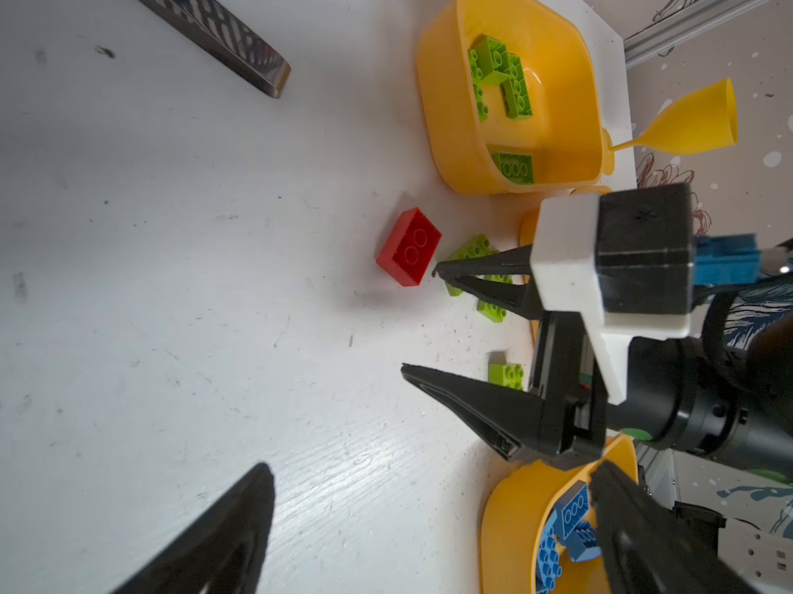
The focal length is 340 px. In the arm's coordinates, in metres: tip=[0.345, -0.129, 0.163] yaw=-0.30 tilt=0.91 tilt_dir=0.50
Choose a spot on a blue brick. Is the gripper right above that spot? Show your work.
Blue brick: pixel (571, 506)
Going straight down, the gripper lands at: (258, 401)
Error right in the image ≈ 0.331 m
Error up in the image ≈ -0.146 m
Image right, in the arm's axes = (cos(yaw), sin(yaw)) = (cos(-0.30), sin(-0.30)) = (0.955, -0.296)
Image up, in the arm's axes = (-sin(yaw), cos(yaw)) = (0.296, 0.955)
Move = error right * image right + error up * image up = 0.331 * (0.955, -0.296) + (-0.146) * (0.296, 0.955) = (0.273, -0.237) m
Target = tip + move = (0.345, -0.129) + (0.273, -0.237) = (0.618, -0.366) m
Length of the move = sqrt(0.273^2 + (-0.237)^2) = 0.362 m
Lined up (within 0.02 m)? 0.362 >= 0.02, so no
